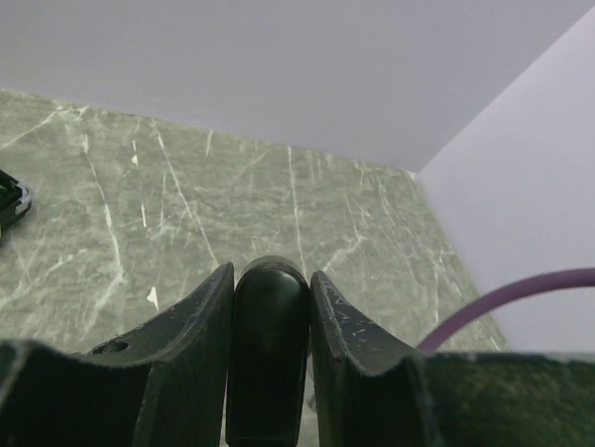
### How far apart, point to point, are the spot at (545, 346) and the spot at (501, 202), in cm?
roughly 26.8cm

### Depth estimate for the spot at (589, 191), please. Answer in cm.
64.5cm or so.

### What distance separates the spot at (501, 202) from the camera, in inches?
Depth: 29.9in.

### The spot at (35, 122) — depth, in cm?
It's about 46.1cm away.

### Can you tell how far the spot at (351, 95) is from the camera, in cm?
Maybe 66.4cm.

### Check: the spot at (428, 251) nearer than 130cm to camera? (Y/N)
Y

